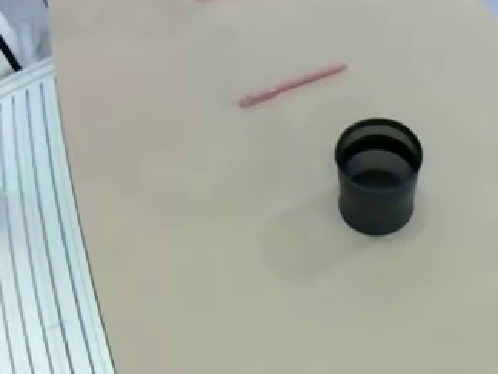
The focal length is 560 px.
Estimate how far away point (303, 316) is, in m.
0.561
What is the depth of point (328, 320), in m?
0.557
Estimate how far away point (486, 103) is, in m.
0.644
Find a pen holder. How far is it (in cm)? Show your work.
Position in the image: (377, 153)
Endpoints: (378, 119), (378, 234)
Size in the image = 234 - 119 = 115 px
Actual size ≈ 11.8 cm
Depth = focal length * actual size / size in the image = 560 * 11.8 / 115 = 57.5 cm
